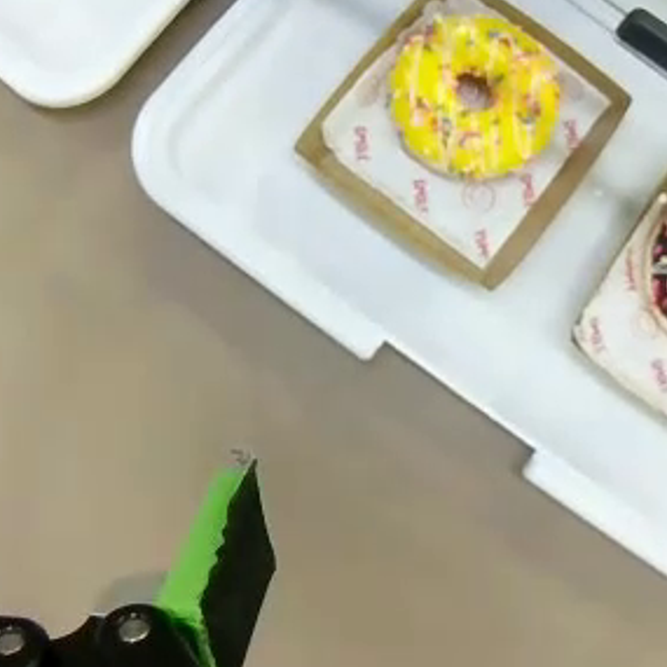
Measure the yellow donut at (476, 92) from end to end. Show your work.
Actual span ≈ 9.0 cm
Edge pixels: (392, 98), (558, 98)
Span in pixels = 558 - 392 = 166 px
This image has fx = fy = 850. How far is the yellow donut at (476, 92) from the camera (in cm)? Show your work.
Depth = focal length * actual span / span in pixels = 850 * 9.0 / 166 = 46.1 cm
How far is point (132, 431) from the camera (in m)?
0.424
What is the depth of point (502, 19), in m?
0.460
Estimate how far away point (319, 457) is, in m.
0.435
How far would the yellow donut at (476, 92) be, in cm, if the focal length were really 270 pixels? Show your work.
Depth = focal length * actual span / span in pixels = 270 * 9.0 / 166 = 14.6 cm
